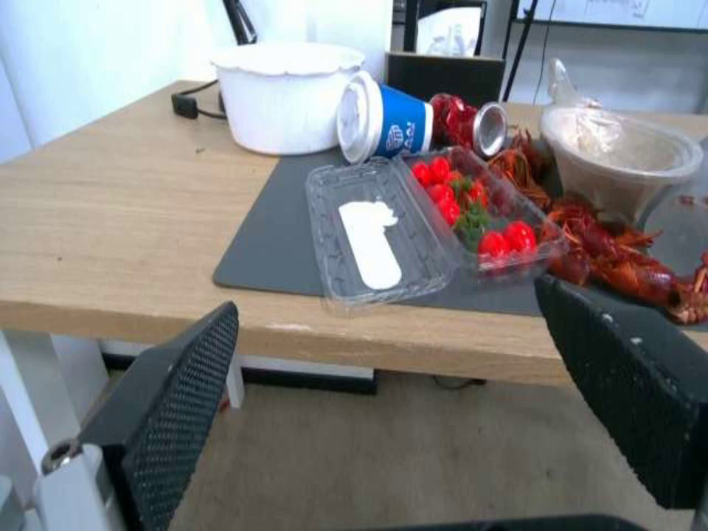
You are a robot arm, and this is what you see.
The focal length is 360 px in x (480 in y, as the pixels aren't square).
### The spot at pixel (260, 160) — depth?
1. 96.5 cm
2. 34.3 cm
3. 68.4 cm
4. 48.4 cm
4

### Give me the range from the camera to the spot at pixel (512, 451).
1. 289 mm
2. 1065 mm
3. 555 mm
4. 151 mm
2

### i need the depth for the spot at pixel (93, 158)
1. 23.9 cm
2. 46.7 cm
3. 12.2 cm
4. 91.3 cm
2

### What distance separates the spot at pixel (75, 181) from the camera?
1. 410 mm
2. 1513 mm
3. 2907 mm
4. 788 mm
1

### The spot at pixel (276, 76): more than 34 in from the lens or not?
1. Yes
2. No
2

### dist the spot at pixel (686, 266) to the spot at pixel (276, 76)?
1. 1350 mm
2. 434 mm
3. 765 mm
2

